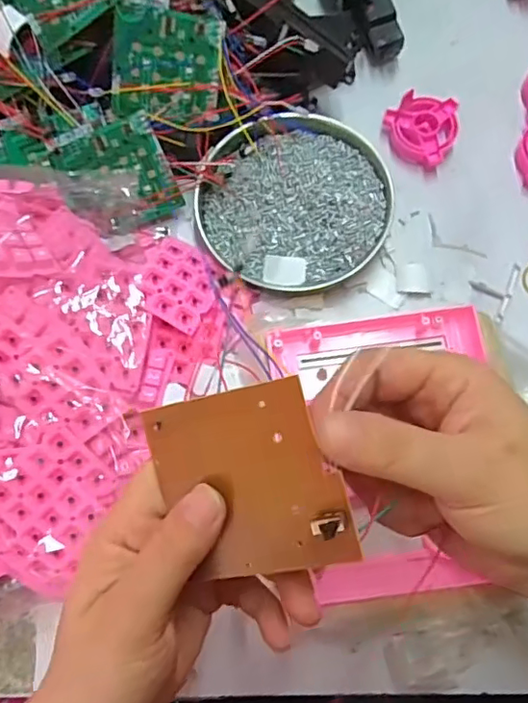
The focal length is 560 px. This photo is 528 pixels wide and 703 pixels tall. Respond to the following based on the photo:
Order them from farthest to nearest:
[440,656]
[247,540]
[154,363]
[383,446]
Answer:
[154,363], [440,656], [247,540], [383,446]

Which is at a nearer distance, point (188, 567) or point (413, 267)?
point (188, 567)

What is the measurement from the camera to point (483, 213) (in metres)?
0.416

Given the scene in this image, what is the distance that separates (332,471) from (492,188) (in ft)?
1.023

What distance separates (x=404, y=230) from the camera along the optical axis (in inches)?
16.31

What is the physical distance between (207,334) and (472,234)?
0.682 ft

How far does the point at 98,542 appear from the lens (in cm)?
21.7

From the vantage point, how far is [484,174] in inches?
16.74

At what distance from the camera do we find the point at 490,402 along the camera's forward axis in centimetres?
20.9

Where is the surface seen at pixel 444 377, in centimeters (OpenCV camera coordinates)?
(6.9, 1.0, 21.2)

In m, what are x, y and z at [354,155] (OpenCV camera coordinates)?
(0.066, -0.143, 0.415)

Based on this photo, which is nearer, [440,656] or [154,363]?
[440,656]

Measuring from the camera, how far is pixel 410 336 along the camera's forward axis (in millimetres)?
357

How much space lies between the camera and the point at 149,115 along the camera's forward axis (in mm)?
392

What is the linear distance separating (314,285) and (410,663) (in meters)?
0.244

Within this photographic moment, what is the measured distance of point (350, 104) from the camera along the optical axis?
1.469 ft

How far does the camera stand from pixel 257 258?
39.7 centimetres

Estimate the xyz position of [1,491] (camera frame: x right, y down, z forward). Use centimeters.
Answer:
(-14.8, 7.9, 31.5)

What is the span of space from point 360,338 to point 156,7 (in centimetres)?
24.8

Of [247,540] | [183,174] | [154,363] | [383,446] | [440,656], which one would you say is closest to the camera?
[383,446]

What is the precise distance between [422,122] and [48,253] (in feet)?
0.928

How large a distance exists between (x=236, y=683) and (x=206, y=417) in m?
0.208

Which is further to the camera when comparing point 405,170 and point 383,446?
point 405,170
